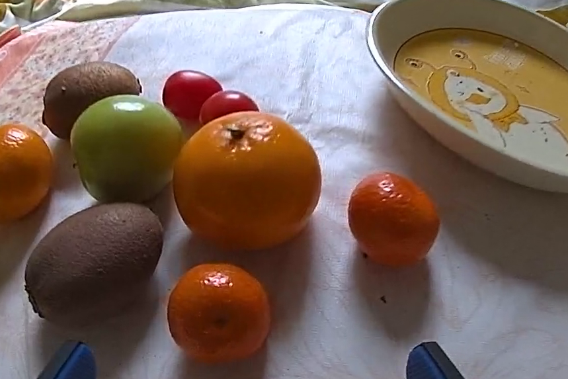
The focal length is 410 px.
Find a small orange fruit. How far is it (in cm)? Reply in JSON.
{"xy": [216, 307], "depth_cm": 13.4}
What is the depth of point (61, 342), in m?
0.16
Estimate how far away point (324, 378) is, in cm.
14.4
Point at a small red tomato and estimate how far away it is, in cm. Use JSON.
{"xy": [220, 104], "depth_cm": 20.3}
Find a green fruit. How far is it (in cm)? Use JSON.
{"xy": [124, 140], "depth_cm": 16.9}
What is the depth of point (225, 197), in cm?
14.7
